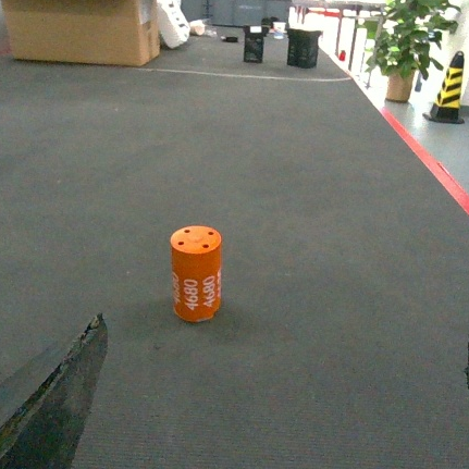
* **the orange cap span across:** 4.3 centimetres
* **the orange cap length:** 8.6 centimetres
